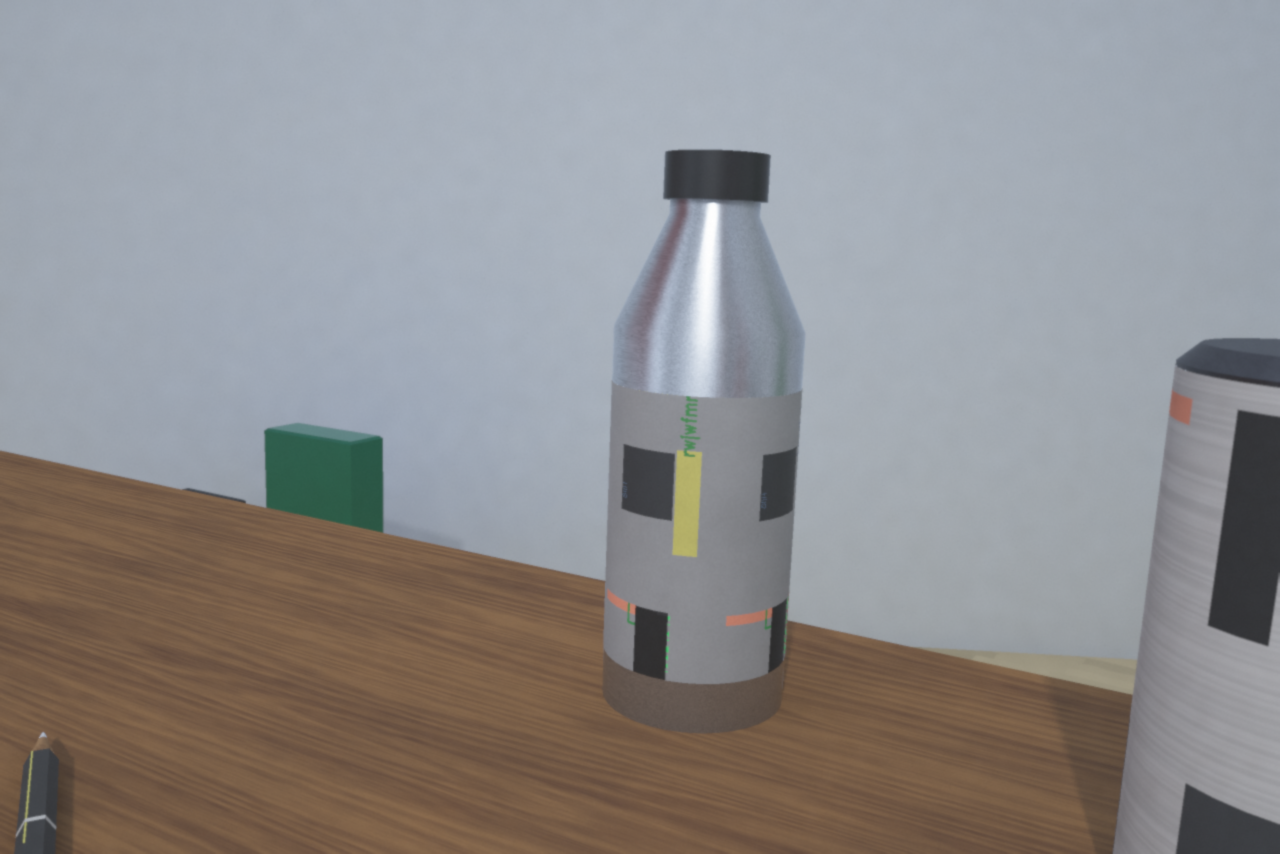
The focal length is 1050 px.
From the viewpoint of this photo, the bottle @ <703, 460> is 28.6 cm away.
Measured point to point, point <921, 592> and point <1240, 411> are 278.4 cm apart.
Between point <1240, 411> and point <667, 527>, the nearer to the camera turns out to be point <1240, 411>.
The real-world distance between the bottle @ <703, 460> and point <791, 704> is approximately 8.8 cm.
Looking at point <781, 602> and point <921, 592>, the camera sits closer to point <781, 602>.
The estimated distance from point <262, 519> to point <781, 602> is 29.2 cm.
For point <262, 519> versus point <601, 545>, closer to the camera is point <262, 519>.
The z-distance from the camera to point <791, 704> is 32.2 cm.
